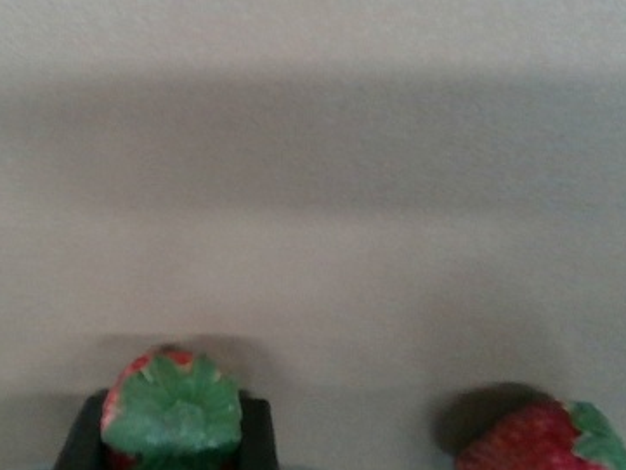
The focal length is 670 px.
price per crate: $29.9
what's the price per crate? the price per crate is $29.9.
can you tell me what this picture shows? a close-up from a gripper camera shows a strawberry with green leaves between two dark fingers and another strawberry at the lower right, on a plain greyish-beige surface.
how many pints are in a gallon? 8 pints
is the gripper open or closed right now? partly open, around a strawberry
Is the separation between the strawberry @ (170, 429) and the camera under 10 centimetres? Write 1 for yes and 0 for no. 0
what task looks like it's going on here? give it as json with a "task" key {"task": "picking up strawberries"}
